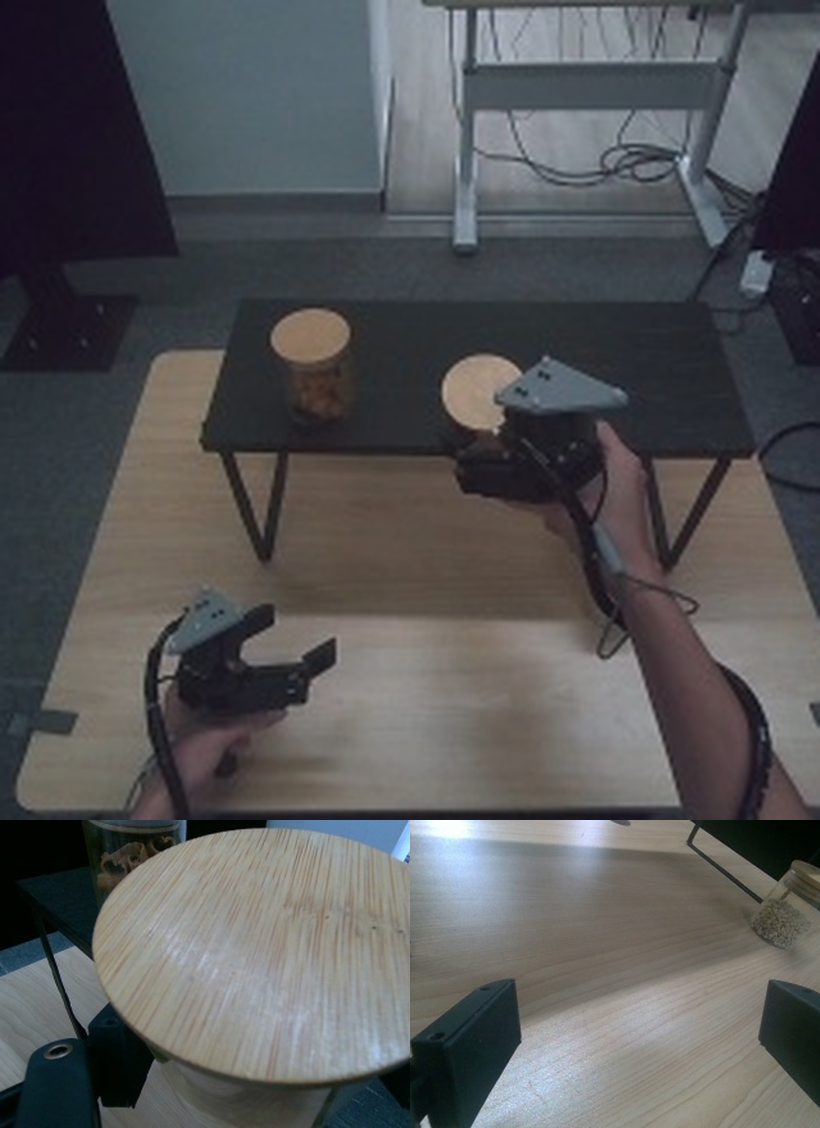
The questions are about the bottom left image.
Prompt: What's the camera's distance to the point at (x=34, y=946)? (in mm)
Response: approximately 1299 millimeters

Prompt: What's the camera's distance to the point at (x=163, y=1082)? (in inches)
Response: approximately 13.0 inches

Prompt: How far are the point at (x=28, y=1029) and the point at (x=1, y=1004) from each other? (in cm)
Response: approximately 6.5 centimeters

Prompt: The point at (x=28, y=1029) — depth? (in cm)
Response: approximately 37.6 centimeters

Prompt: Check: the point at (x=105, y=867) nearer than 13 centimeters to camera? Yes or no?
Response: no

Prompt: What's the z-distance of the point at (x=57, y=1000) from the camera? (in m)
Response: approximately 0.414 meters

